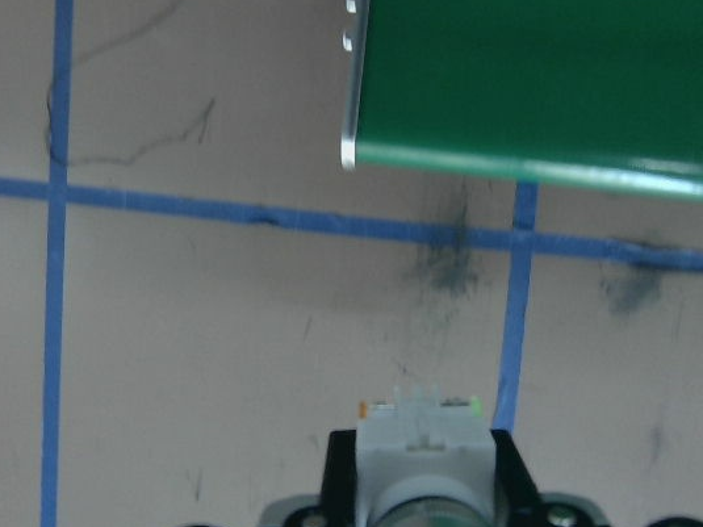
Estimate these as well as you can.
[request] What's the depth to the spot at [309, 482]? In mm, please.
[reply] 325
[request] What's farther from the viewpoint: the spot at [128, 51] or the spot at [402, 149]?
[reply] spot at [128, 51]
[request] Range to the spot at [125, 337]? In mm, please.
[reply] 328
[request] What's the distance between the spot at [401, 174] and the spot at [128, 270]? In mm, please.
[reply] 151
